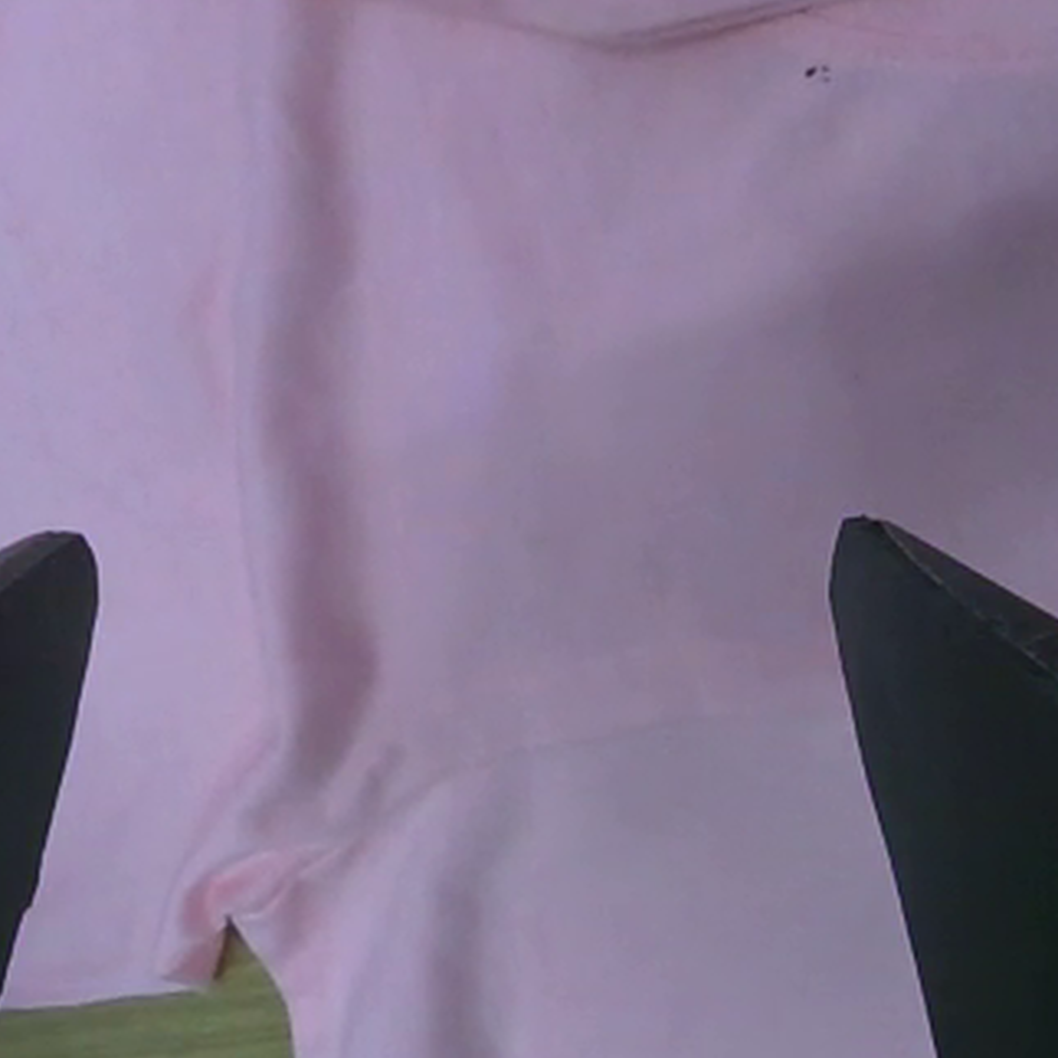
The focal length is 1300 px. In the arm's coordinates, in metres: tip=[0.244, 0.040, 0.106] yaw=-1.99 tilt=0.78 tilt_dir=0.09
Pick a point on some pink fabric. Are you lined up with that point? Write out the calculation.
Pink fabric: pixel (348, 106)
Where the gripper would land if lowered straight down: (687, 403)
Offset right in the image ≈ -0.063 m
Offset up in the image ≈ 0.051 m
Image right, in the arm's axes = (cos(yaw), sin(yaw)) = (cos(-1.99), sin(-1.99)) = (-0.407, -0.913)
Image up, in the arm's axes = (-sin(yaw), cos(yaw)) = (0.913, -0.407)
Move = offset right * image right + offset up * image up = -0.063 * (-0.407, -0.913) + 0.051 * (0.913, -0.407) = (0.072, 0.037) m
Goal = tip + move = (0.244, 0.040) + (0.072, 0.037) = (0.316, 0.077) m
Length of the move = sqrt(0.072^2 + 0.037^2) = 0.081 m
Lined up (within 0.02 m)? 0.081 >= 0.02, so no
